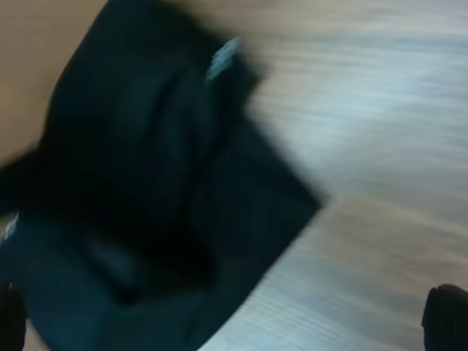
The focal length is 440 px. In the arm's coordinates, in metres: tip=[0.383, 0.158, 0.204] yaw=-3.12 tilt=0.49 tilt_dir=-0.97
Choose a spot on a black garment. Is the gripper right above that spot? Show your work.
Black garment: at (163, 203)
Going straight down, the gripper lands at: (310, 191)
Offset right in the image ≈ -0.106 m
Offset up in the image ≈ -0.014 m
Image right, in the arm's axes = (cos(yaw), sin(yaw)) = (cos(-3.12), sin(-3.12)) = (-1.000, -0.022)
Image up, in the arm's axes = (-sin(yaw), cos(yaw)) = (0.022, -1.000)
Move = offset right × image right + offset up × image up = -0.106 × (-1.000, -0.022) + (-0.014) × (0.022, -1.000) = (0.106, 0.016) m
Target = tip + move = (0.383, 0.158) + (0.106, 0.016) = (0.489, 0.174) m
Length of the move = √(0.106² + 0.016²) = 0.107 m
Lined up (within 0.02 m)? 0.107 ≥ 0.02, so no
